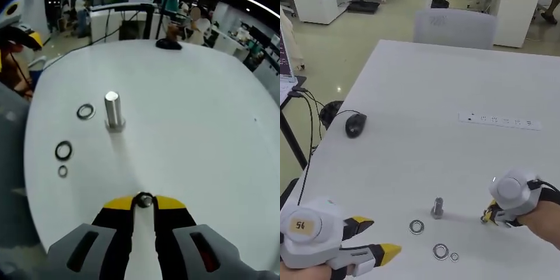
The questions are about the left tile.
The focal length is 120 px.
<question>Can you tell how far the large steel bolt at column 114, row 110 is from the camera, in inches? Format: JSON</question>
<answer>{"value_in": 6.1}</answer>
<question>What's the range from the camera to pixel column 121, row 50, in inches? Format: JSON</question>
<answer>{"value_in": 12.9}</answer>
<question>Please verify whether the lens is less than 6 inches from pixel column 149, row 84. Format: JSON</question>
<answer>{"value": false}</answer>
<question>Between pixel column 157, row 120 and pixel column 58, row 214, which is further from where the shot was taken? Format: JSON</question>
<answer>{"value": "pixel column 157, row 120"}</answer>
